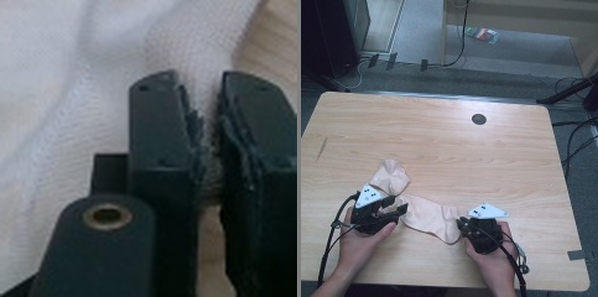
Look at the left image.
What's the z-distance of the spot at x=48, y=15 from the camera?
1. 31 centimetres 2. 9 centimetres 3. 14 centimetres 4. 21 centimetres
3.

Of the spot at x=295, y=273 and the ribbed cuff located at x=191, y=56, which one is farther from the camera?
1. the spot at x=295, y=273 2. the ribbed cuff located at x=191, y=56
2.

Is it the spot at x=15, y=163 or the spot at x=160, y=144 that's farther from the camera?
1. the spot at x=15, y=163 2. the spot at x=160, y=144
1.

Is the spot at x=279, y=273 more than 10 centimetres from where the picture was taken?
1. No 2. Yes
1.

